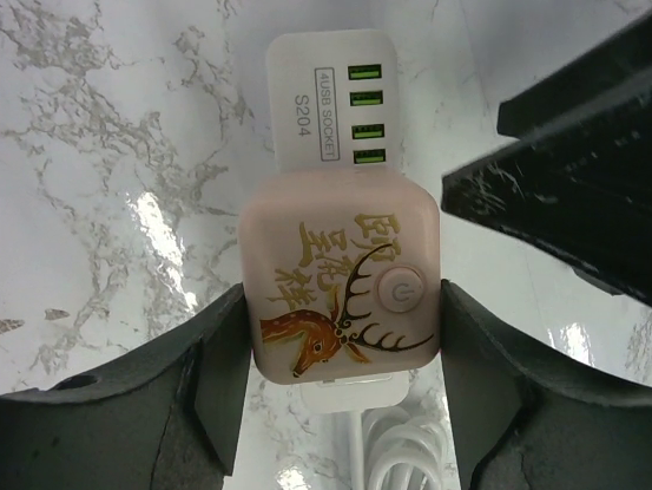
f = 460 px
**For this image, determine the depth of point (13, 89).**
about 18.1 centimetres

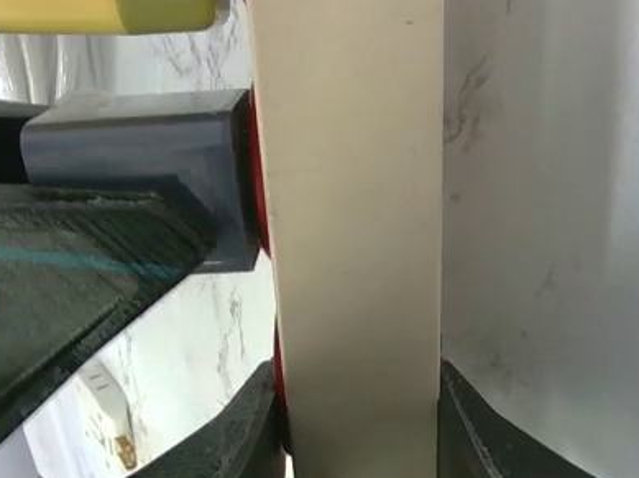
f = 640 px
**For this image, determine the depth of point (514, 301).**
about 13.4 centimetres

